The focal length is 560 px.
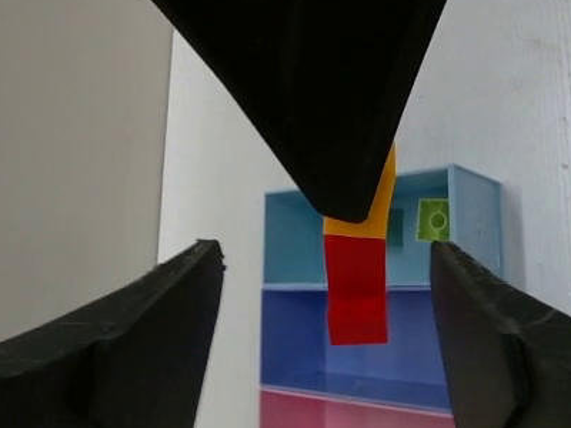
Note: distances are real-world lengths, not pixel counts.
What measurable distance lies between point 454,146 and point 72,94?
0.406 m

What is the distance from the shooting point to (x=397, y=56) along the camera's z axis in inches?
3.97

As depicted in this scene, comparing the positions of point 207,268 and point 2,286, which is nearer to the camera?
point 207,268

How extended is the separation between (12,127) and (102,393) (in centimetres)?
54.1

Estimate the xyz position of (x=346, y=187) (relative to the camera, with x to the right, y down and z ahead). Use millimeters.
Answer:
(14, -6, 125)

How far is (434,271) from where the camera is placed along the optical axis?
14.5 cm

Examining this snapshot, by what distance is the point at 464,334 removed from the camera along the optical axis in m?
0.110

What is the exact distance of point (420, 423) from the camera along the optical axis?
404mm

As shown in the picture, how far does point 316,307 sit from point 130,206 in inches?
10.90

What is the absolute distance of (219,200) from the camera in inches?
23.41

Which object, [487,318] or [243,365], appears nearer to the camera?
[487,318]

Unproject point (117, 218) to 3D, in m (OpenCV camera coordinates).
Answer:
(-0.182, 0.005, 0.633)

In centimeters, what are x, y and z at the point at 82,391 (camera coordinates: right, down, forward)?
(-2.7, 2.4, 7.8)

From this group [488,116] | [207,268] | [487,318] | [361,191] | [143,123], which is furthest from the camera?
[143,123]

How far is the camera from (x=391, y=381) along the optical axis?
415mm

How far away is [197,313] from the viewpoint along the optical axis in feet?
0.439

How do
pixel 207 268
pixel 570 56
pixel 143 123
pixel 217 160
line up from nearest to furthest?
pixel 207 268, pixel 570 56, pixel 217 160, pixel 143 123

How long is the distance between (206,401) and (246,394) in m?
0.061

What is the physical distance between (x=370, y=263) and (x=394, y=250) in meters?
0.298

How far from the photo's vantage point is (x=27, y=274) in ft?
1.845

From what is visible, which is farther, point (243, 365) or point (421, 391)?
point (243, 365)

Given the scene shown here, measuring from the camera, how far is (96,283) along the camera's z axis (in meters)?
0.612

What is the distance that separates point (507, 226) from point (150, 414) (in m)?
0.326
